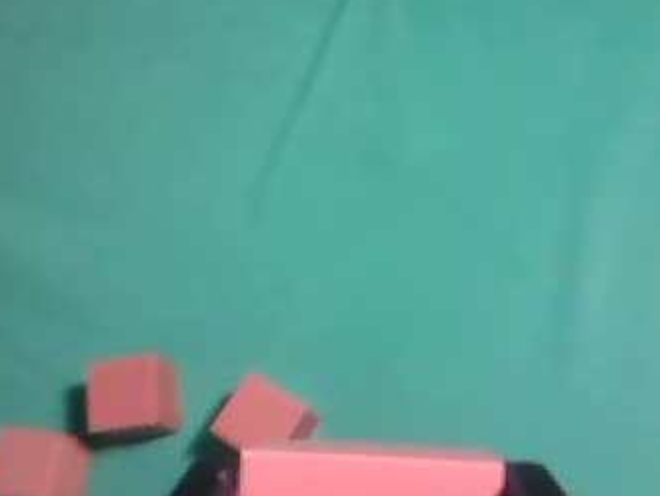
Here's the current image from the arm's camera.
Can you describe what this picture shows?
A close view from a gripper shows reddish-pink blocks lying on a wrinkled green surface, with a brighter pink object at the bottom edge.
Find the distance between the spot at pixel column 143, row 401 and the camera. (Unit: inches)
Relative to the camera, the spot at pixel column 143, row 401 sits at a depth of 16.5 inches.
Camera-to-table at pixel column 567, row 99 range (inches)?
The z-distance from the camera to the table at pixel column 567, row 99 is 18.1 inches.
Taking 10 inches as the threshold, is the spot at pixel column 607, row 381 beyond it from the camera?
yes
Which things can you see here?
I can see reddish-pink blocks, a bright pink object at the bottom edge, dark gripper parts and a green surface.
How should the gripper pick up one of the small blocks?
Line up with two opposite sides.
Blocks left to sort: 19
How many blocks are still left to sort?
There are 19 blocks left to sort.
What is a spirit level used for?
Checking whether a surface is level.
